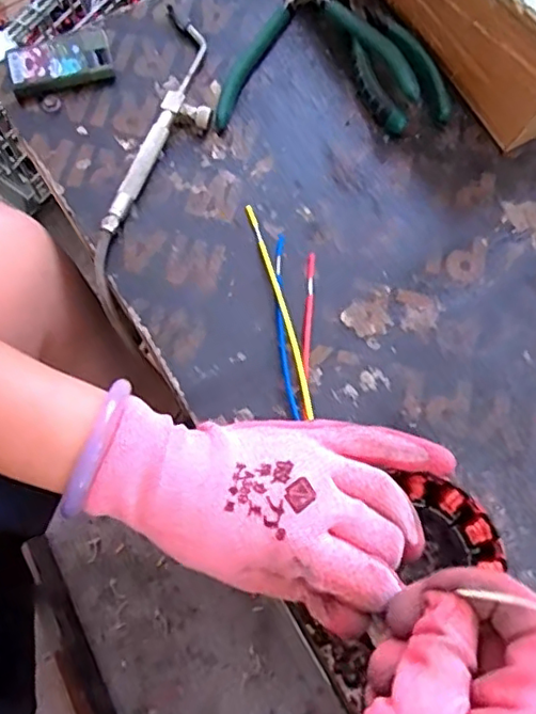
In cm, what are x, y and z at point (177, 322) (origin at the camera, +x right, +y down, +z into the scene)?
(-5.3, -2.1, 36.1)

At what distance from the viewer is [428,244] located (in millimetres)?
390

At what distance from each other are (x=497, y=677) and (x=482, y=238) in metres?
0.246

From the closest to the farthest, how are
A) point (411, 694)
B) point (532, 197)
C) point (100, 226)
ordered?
1. point (411, 694)
2. point (100, 226)
3. point (532, 197)

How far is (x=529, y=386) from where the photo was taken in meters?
0.372

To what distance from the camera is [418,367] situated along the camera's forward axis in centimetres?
36.9

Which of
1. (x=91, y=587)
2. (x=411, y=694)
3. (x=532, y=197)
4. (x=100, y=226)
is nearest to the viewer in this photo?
(x=411, y=694)

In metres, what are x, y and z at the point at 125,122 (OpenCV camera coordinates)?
(-0.093, -0.154, 0.391)

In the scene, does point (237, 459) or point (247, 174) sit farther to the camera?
point (247, 174)

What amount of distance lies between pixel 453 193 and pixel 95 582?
0.701 metres

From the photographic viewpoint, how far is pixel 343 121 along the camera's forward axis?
40.7cm

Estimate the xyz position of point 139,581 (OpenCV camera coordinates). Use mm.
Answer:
(-176, 298, 865)

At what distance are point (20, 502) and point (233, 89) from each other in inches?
11.69

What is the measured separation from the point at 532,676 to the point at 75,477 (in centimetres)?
19.4

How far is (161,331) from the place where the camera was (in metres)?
0.356

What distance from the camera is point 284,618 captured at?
0.845m

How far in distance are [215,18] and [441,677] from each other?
0.404 metres

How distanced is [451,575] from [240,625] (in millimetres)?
645

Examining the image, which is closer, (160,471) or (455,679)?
(455,679)

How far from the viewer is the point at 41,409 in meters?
0.290

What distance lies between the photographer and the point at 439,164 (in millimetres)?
404

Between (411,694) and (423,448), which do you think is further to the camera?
(423,448)

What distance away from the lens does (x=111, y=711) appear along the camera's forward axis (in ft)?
2.587
